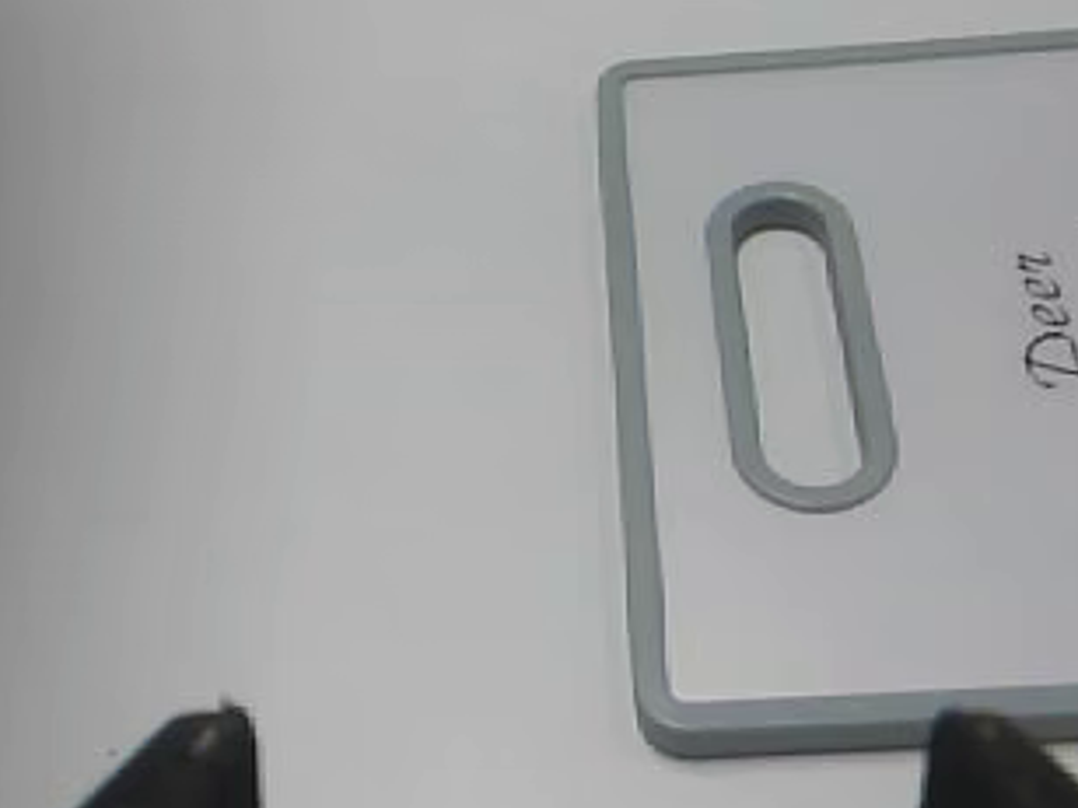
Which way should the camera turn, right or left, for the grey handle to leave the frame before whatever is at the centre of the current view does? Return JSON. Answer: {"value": "left"}
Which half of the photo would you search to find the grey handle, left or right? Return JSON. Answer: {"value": "right"}
